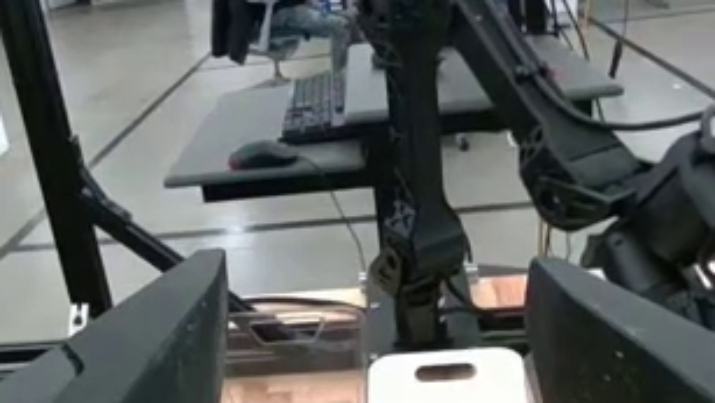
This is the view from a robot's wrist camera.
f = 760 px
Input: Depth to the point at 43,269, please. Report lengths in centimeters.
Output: It's 295.6 cm away.
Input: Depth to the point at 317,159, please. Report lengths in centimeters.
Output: It's 129.2 cm away.
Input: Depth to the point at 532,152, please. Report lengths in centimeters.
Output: It's 57.8 cm away.
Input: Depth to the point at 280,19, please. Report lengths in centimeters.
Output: It's 393.3 cm away.
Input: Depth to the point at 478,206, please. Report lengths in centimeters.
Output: It's 309.5 cm away.
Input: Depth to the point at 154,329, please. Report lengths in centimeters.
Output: It's 7.8 cm away.
